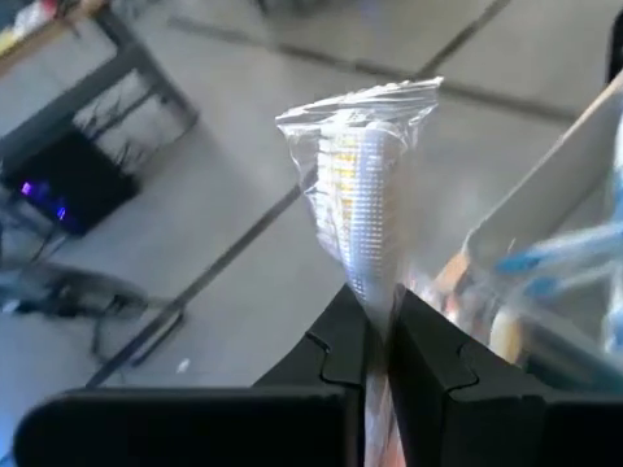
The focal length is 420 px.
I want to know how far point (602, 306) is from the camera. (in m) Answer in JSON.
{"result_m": 0.24}

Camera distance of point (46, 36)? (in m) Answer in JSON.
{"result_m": 2.24}

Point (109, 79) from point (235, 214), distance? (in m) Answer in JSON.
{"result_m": 1.30}

